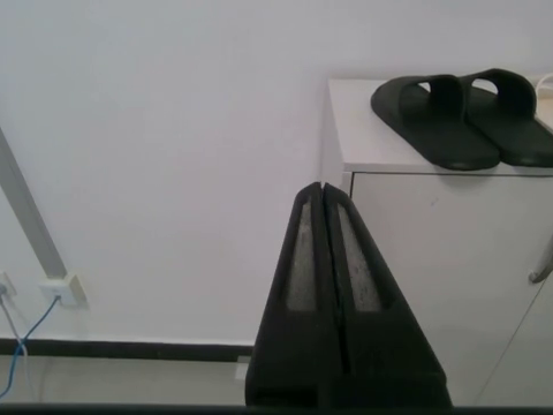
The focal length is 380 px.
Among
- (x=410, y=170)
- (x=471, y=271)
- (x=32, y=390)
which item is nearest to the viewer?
(x=410, y=170)

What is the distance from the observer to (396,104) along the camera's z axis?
1.216ft

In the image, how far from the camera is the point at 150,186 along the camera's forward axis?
0.648m

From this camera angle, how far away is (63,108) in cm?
57.8

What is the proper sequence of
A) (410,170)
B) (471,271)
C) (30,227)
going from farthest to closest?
(30,227)
(471,271)
(410,170)

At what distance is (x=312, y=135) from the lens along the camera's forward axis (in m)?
0.587

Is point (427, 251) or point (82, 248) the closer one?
point (427, 251)

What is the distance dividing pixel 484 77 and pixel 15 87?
631 millimetres

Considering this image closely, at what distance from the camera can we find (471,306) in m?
0.422

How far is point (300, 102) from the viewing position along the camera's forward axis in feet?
1.843

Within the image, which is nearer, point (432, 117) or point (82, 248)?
point (432, 117)

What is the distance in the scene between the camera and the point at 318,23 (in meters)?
0.506

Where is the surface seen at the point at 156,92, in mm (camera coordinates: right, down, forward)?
(-178, -169, 561)

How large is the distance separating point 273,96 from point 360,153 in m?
0.268

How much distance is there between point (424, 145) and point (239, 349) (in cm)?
71.8

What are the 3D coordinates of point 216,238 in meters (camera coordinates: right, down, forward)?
(-0.114, 0.057, 0.707)

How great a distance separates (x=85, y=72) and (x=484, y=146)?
529mm

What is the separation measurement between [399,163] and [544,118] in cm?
19.4

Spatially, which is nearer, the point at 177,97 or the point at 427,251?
the point at 427,251

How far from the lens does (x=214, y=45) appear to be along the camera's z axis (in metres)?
0.523

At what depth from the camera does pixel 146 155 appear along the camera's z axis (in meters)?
0.617

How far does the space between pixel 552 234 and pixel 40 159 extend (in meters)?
0.723

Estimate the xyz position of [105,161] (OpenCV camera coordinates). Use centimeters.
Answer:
(-28.2, -7.5, 62.6)
